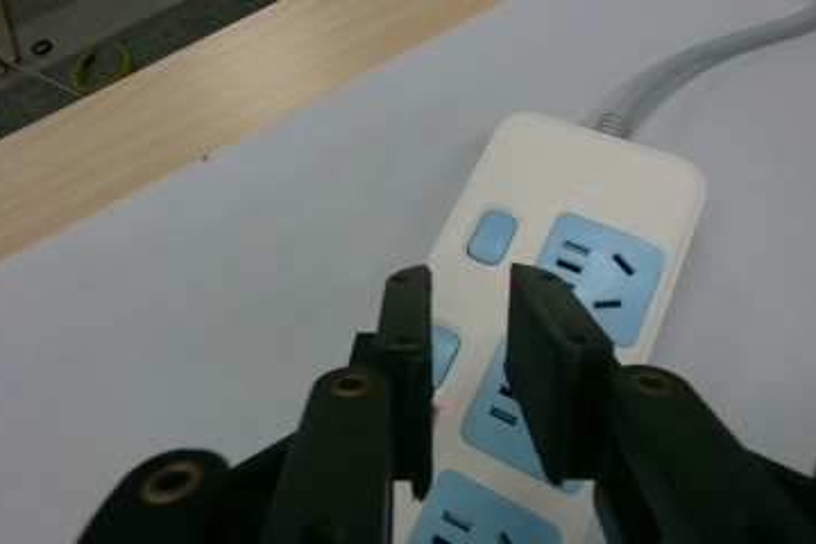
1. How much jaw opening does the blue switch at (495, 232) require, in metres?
0.012
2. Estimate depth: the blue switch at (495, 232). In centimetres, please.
15.6
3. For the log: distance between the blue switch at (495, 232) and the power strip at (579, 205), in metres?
0.028
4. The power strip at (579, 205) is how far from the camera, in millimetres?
156
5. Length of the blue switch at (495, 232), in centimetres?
1.8
